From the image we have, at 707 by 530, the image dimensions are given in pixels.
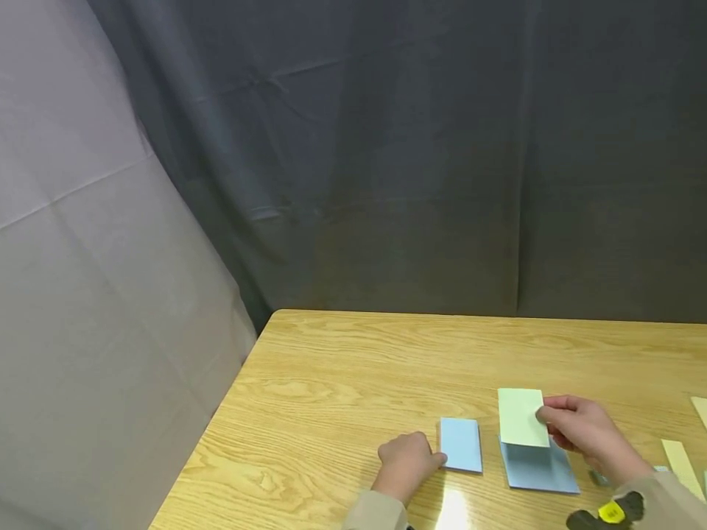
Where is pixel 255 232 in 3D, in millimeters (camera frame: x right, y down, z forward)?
(-213, -77, 761)

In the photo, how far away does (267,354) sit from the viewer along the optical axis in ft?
2.60

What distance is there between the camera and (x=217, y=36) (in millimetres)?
528

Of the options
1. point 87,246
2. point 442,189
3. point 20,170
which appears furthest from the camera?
point 442,189

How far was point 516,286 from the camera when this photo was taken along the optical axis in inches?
27.22

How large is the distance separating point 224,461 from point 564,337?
634mm

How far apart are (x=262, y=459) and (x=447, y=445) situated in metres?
0.30

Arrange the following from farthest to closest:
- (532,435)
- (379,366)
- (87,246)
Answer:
(379,366) → (532,435) → (87,246)

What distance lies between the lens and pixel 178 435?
59.3 centimetres

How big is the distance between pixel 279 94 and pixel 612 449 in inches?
25.70

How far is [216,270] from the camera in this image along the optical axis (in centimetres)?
67.0

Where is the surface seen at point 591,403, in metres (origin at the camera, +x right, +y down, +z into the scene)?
(0.270, 0.178, 0.463)

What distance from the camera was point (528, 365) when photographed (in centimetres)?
63.5

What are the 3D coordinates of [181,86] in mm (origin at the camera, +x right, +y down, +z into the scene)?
(-297, -344, 586)

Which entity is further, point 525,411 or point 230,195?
point 230,195

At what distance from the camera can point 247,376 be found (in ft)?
2.48

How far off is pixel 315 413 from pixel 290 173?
19.15 inches

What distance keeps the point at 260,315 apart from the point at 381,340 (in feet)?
1.12

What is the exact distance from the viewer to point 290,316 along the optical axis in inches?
34.72

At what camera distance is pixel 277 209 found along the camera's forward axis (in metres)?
0.71

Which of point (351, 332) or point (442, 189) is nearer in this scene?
point (442, 189)

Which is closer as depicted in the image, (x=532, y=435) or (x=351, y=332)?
(x=532, y=435)

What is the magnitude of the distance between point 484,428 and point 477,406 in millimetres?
37
